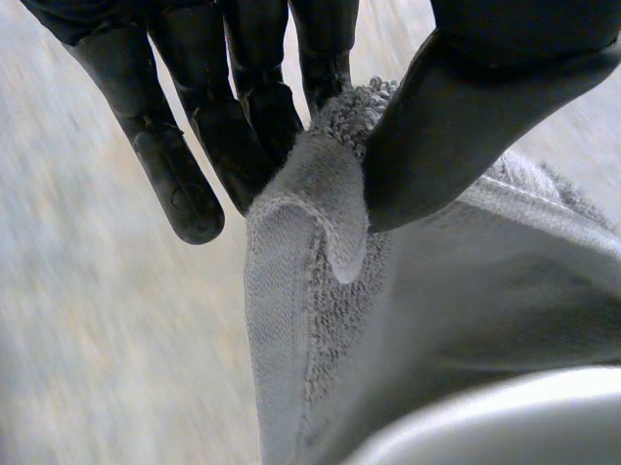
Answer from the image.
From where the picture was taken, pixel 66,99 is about 475 mm away.
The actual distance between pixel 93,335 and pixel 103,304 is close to 37 mm.
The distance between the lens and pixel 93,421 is 435 mm.
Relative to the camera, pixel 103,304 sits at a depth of 454 mm.
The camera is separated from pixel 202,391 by 465 mm.
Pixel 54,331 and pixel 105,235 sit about 123 mm from each other.
